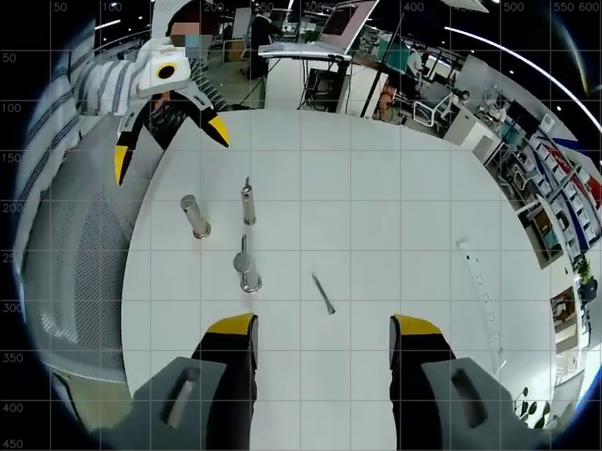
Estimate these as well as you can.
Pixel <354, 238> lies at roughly twenty-eight centimetres from the camera.
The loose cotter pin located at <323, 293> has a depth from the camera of twenty-three centimetres.
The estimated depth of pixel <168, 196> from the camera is twenty-six centimetres.
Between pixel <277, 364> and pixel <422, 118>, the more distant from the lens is pixel <422, 118>.
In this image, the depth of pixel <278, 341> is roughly nineteen centimetres.
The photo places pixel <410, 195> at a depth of thirty-six centimetres.
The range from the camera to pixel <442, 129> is two hundred forty-nine centimetres.
